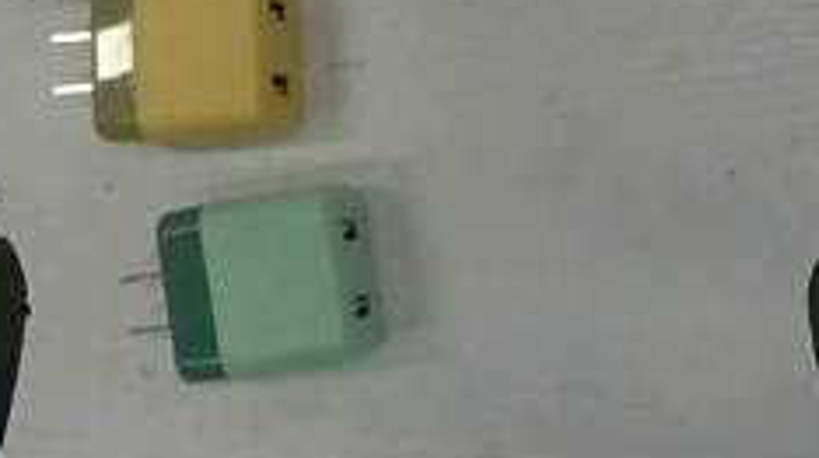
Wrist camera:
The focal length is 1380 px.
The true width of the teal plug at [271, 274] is 5 centimeters.
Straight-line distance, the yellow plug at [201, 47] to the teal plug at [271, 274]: 6 centimeters.
